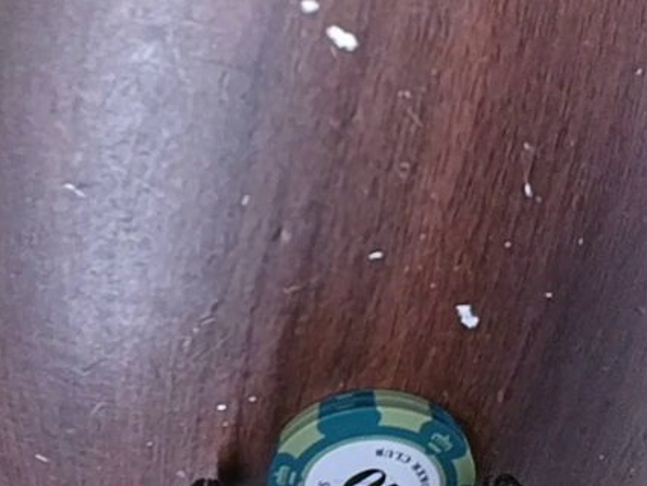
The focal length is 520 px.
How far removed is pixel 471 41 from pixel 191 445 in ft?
0.295

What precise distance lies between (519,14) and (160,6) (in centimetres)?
5.7

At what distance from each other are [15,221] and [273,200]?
50mm

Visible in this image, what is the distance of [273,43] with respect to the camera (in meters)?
0.075

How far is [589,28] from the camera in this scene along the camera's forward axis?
7.2cm

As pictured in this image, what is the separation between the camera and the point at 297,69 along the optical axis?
0.249ft

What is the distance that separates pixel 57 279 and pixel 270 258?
0.135 feet

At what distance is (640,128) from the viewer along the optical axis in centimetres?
7.6

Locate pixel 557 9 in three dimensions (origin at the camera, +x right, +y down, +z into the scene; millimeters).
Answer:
(37, -37, 71)

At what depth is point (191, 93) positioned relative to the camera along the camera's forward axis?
78 mm

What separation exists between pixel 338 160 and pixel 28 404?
0.084 meters

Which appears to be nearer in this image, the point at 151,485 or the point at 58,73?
the point at 58,73

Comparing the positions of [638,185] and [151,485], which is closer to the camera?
[638,185]

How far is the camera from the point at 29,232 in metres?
0.085

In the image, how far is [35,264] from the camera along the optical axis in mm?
87

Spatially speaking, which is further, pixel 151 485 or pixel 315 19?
pixel 151 485

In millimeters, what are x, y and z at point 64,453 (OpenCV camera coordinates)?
(-58, 47, 99)

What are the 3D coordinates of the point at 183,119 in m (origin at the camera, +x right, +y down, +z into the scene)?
(-0.022, -0.019, 0.079)

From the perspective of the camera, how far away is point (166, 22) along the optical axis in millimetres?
74

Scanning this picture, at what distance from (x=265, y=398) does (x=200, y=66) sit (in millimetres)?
59

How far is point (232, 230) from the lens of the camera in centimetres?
8.4
